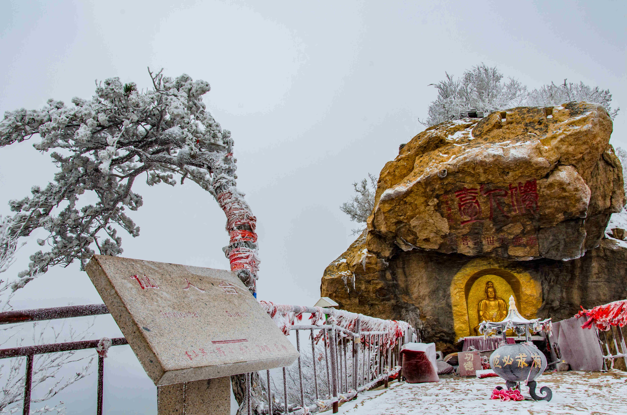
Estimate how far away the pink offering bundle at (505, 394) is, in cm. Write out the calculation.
Endpoints: (490, 395), (524, 399)
Real size: about 34.9 cm
Size in pixels = sqrt((524 - 490)^2 + (399 - 395)^2) = 34 px
Focal length: about 370 px
Distance = focal length * real size / size in pixels = 370 * 34.9 / 34 = 379.8 cm
